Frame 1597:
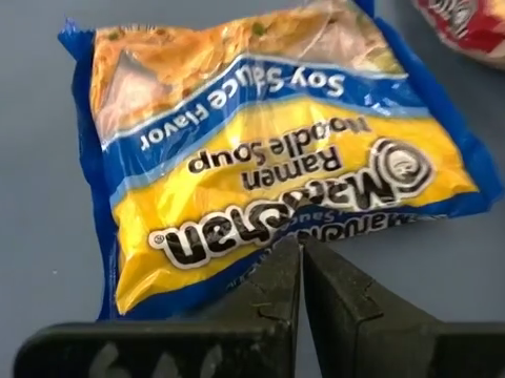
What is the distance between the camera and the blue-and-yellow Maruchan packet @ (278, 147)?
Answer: 4.5 inches
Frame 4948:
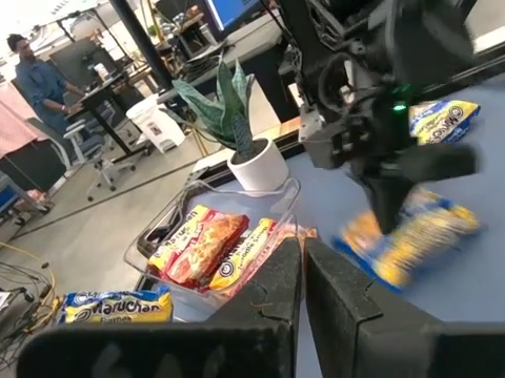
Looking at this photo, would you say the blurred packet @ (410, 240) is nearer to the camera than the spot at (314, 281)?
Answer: No
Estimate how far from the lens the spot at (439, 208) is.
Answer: 15.0 inches
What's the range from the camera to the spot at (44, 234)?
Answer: 160.8 inches
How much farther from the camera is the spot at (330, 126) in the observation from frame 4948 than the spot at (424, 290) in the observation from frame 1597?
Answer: 8.3 inches
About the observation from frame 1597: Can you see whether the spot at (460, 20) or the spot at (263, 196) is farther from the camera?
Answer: The spot at (460, 20)
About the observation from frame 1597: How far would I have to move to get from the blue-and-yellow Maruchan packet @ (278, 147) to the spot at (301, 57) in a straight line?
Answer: 1.5 inches
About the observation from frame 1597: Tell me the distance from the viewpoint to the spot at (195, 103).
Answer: 4.5 inches
